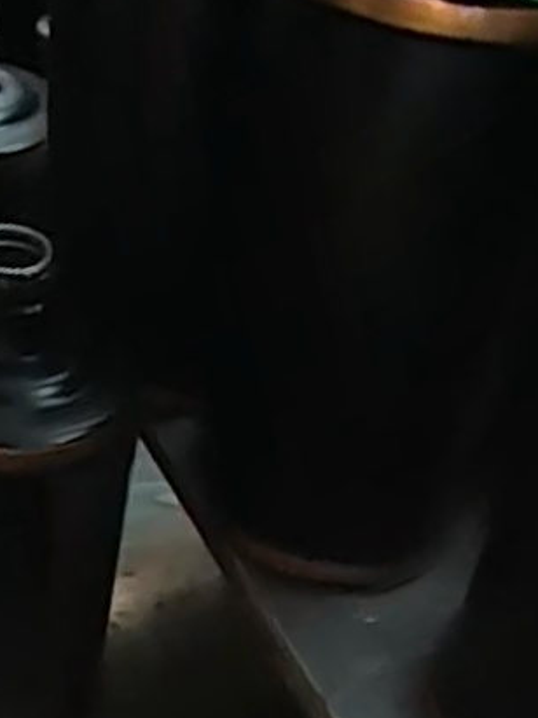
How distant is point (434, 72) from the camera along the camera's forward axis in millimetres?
257

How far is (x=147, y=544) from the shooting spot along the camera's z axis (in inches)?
21.44

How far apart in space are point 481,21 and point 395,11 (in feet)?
0.056

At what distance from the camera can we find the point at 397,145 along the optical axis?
0.276 m

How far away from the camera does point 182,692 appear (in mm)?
444

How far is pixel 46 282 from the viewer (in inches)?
12.51

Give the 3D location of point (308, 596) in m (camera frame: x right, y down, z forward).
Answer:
(0.011, 0.069, 0.335)

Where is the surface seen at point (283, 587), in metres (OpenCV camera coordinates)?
(0.004, 0.067, 0.337)

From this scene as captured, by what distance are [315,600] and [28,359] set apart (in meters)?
0.106

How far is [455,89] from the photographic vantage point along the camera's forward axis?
26.0 cm

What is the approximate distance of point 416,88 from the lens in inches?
10.26

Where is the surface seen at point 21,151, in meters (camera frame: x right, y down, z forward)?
(-0.090, -0.075, 0.430)

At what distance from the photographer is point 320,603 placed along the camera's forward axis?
0.334 metres

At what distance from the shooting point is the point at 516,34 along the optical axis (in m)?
0.246
